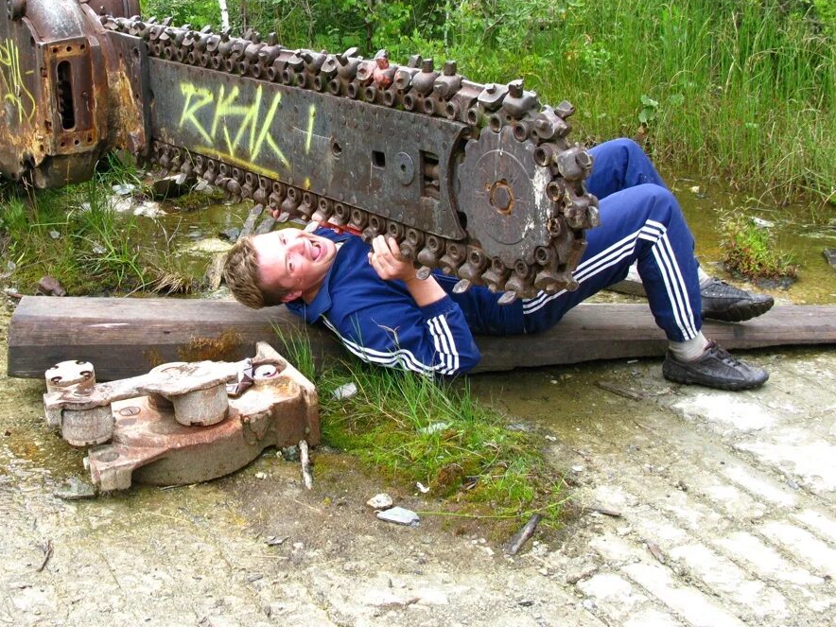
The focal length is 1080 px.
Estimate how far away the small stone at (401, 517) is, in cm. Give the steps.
Edges: (377, 512), (420, 520)
True size ≈ 12.9 cm
Size in pixels = √((420 − 377)² + (520 − 512)²) = 44 px
Depth = focal length × true size ÷ size in pixels = 1080 × 12.9 ÷ 44 = 316.6 cm
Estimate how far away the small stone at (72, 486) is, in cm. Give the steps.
Edges: (53, 491), (97, 491)
True size ≈ 14.2 cm
Size in pixels = 97 − 53 = 44 px
Depth = focal length × true size ÷ size in pixels = 1080 × 14.2 ÷ 44 = 348.5 cm
